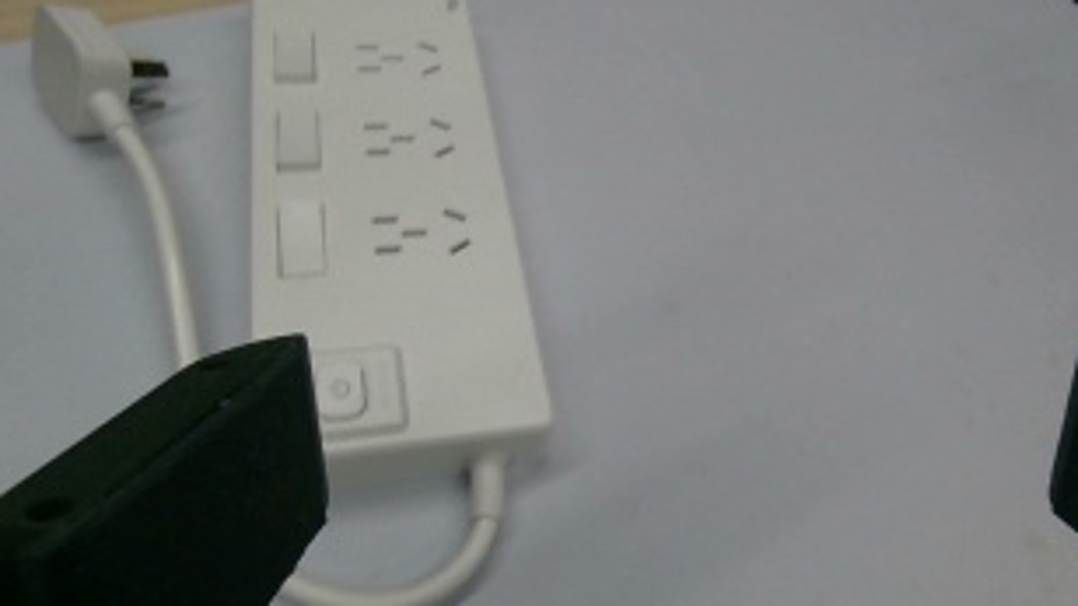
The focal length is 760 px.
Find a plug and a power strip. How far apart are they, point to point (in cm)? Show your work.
Plug: at (82, 64), depth ≈ 25.2 cm
Power strip: at (386, 267), depth ≈ 24.3 cm
Gap in the image plane ≈ 12.7 cm
Depth gap = 25.2 - 24.3 = 0.9 cm
Distance = √(gap in the image plane² + depth gap²) = √(12.7² + 0.9²) = 12.7 cm
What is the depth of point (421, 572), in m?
0.22
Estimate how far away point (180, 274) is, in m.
0.24
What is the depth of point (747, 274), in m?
0.29
